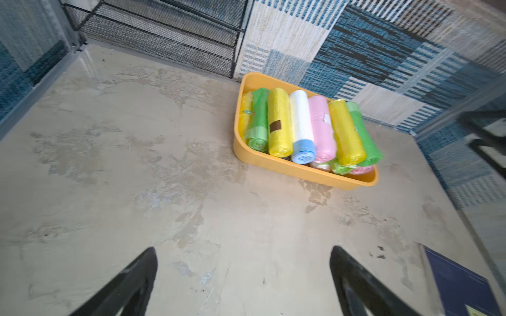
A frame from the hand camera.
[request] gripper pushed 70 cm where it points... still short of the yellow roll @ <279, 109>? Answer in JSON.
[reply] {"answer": false}
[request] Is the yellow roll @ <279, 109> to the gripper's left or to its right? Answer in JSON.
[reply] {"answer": "right"}
